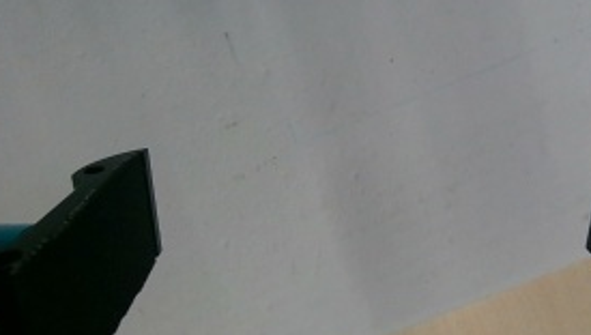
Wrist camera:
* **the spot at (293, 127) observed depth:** 24.2 cm
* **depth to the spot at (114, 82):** 23.6 cm
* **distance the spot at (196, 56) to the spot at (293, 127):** 6.0 cm
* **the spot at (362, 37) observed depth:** 23.3 cm
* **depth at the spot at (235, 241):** 25.6 cm
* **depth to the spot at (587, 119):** 24.4 cm
